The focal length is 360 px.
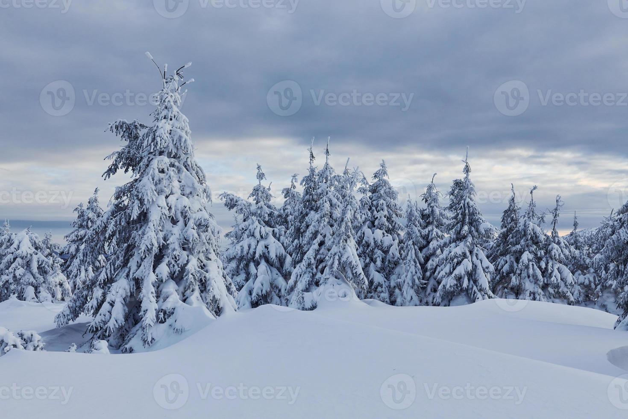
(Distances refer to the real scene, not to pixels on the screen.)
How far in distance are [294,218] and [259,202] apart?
281 centimetres

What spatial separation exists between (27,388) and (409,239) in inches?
970

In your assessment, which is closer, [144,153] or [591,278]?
[144,153]

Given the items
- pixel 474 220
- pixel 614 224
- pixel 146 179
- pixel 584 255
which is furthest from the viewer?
pixel 584 255

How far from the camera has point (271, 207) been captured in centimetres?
2778

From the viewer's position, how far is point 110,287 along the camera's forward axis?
13.2 metres

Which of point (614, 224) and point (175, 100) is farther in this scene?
point (614, 224)

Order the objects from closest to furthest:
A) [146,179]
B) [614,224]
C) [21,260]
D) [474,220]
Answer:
[146,179]
[614,224]
[474,220]
[21,260]

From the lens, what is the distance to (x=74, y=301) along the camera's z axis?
13.5 meters

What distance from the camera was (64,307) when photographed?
1345 centimetres

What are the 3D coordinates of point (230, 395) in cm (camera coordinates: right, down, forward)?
(-140, 311, 604)

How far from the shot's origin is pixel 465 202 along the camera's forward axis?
24.6 metres

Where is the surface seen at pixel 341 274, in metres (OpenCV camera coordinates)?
(1.68, 4.04, 22.39)

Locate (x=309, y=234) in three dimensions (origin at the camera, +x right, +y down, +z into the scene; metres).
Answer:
(-0.32, 1.61, 23.25)

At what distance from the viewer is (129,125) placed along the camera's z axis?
569 inches

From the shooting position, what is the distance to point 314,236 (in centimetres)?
2364

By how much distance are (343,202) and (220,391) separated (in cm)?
1958

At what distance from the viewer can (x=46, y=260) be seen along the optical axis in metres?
33.6

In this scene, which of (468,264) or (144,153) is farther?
(468,264)

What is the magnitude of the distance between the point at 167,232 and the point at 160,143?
324 centimetres

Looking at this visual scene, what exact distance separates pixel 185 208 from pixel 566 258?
3231 centimetres

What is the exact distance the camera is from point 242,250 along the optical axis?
24641 millimetres

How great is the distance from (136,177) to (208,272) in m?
4.53
